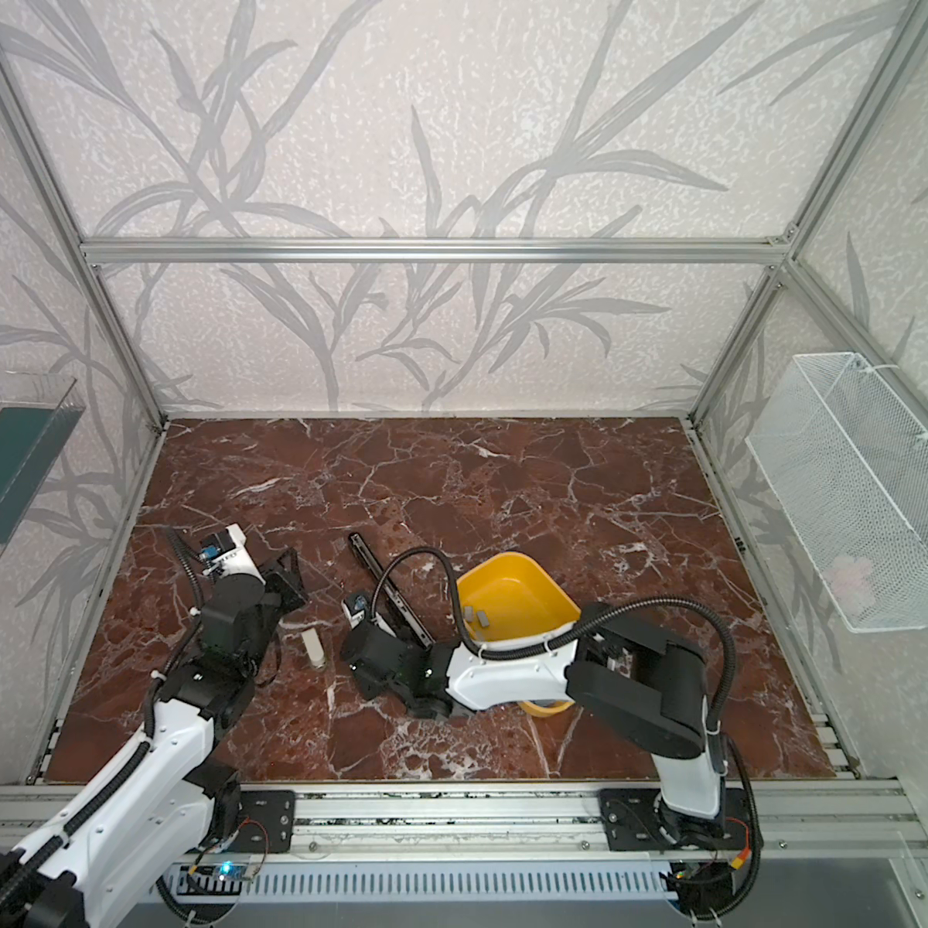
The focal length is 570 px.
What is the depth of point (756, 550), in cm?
108.8
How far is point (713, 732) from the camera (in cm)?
53.8
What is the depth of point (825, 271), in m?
0.919
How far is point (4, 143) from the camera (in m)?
0.804
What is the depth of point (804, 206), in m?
0.918
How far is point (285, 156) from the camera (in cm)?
87.0
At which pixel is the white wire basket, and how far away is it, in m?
(883, 549), 0.782 m
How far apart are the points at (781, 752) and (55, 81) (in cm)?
139.0
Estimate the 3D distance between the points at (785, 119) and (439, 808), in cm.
110.1
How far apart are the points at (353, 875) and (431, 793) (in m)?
0.139
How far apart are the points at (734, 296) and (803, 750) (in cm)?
76.8
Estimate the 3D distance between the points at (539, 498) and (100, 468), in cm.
83.8
